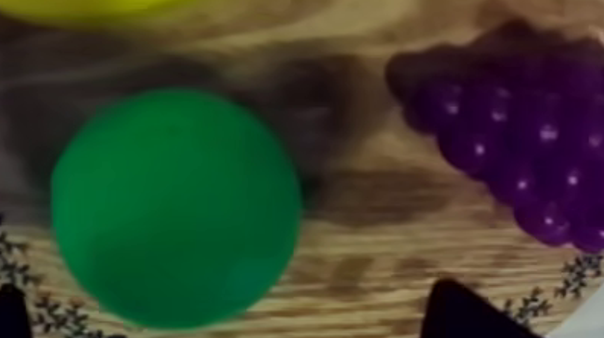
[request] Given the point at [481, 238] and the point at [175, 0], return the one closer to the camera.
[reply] Closer: the point at [175, 0]
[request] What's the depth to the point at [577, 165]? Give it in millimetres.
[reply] 168 mm or so.
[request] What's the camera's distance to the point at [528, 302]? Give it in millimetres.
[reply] Around 249 mm.
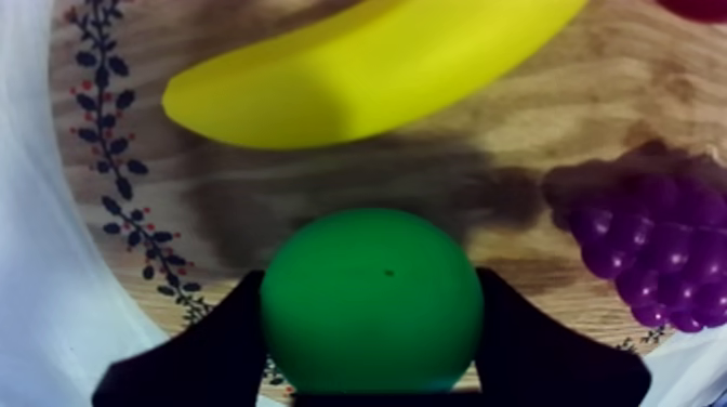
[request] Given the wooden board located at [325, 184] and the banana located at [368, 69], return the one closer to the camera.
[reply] Closer: the banana
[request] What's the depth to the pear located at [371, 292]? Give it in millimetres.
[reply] 106 mm or so.
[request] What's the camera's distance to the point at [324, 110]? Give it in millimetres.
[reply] Around 93 mm.
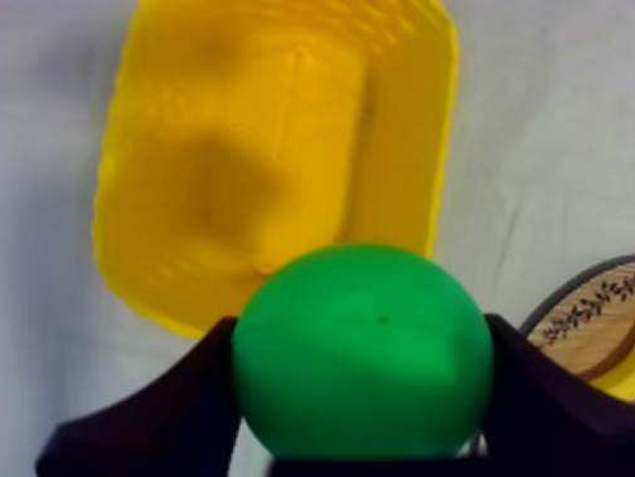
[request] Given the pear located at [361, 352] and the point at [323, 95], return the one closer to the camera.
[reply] Closer: the pear located at [361, 352]
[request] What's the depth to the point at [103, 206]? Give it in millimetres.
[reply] 253 mm or so.
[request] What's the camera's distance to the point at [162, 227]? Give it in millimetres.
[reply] Around 326 mm.
